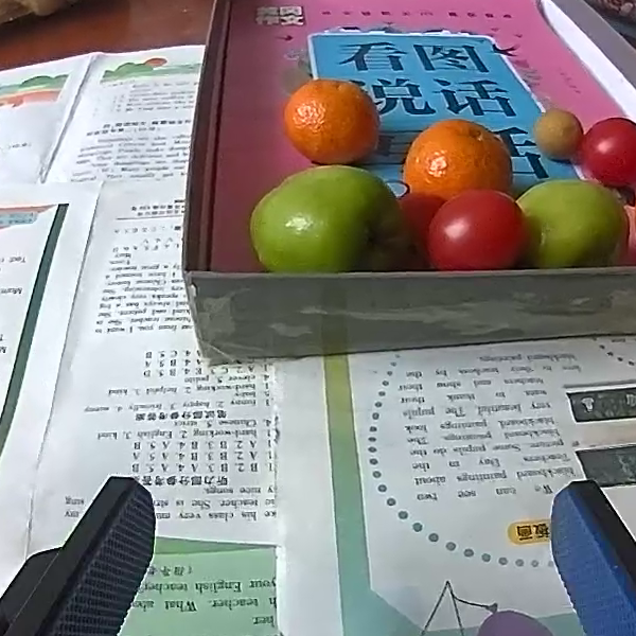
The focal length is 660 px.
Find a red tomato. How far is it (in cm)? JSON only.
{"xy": [475, 229], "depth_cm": 19.1}
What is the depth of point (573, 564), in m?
0.099
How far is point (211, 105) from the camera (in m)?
0.279
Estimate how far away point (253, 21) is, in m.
0.374
